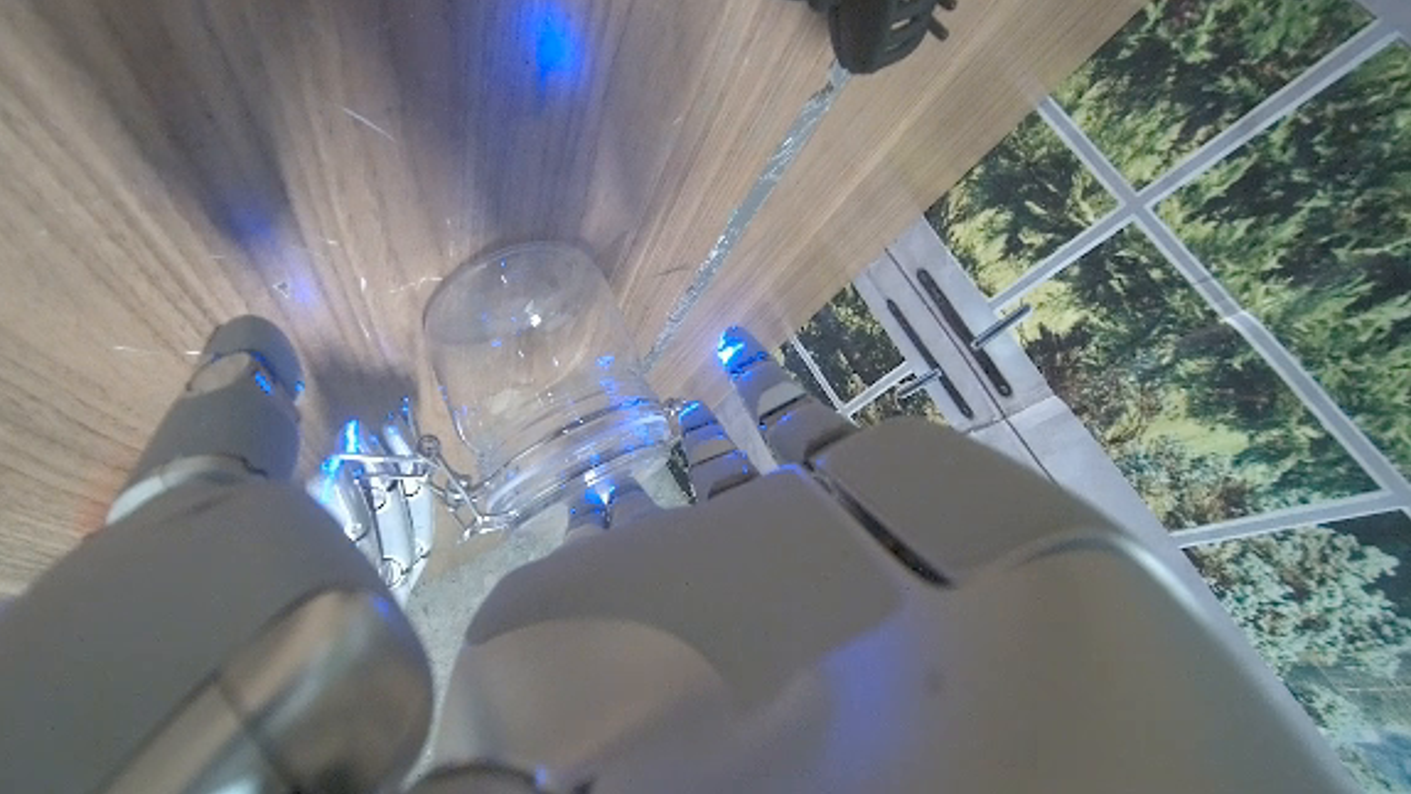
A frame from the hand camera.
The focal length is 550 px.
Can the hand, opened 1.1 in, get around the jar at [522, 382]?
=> no
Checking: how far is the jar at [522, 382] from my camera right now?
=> Looks like 177 mm.
